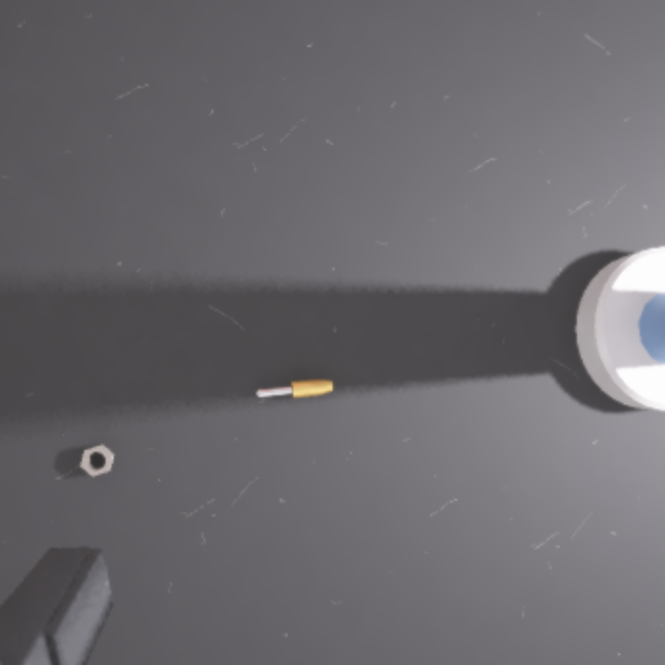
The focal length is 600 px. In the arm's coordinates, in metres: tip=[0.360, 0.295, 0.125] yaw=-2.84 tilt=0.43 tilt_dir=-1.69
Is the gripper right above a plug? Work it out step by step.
Plug: pixel (300, 388)
Going straight down, the gripper lands at: (273, 445)
Gap right in the picture ≈ 0.013 m
Gap up in the picture ≈ 0.029 m
Picture right, in the arm's axes = (cos(yaw), sin(yaw)) = (cos(-2.84), sin(-2.84)) = (-0.955, -0.297)
Picture up, in the arm's axes = (-sin(yaw), cos(yaw)) = (0.297, -0.955)
Move = gap right × picture right + gap up × picture up = 0.013 × (-0.955, -0.297) + 0.029 × (0.297, -0.955) = (-0.004, -0.032) m
Goal = tip + move = (0.360, 0.295) + (-0.004, -0.032) = (0.356, 0.263) m
Length of the move = √((-0.004)² + (-0.032)²) = 0.032 m
Lined up (within 0.02 m)? 0.032 ≥ 0.02, so no
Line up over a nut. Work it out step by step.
Nut: pixel (96, 470)
Going straight down, the gripper lands at: (273, 445)
Gap right in the picture ≈ -0.085 m
Gap up in the picture ≈ -0.007 m
Picture right, in the arm's axes = (cos(yaw), sin(yaw)) = (cos(-2.84), sin(-2.84)) = (-0.955, -0.297)
Picture up, in the arm's axes = (-sin(yaw), cos(yaw)) = (0.297, -0.955)
Move = gap right × picture right + gap up × picture up = -0.085 × (-0.955, -0.297) + (-0.007) × (0.297, -0.955) = (0.079, 0.032) m
Goal = tip + move = (0.360, 0.295) + (0.079, 0.032) = (0.439, 0.327) m
Length of the move = √(0.079² + 0.032²) = 0.085 m
Already lined up (within 0.02 m)? 0.085 ≥ 0.02, so no
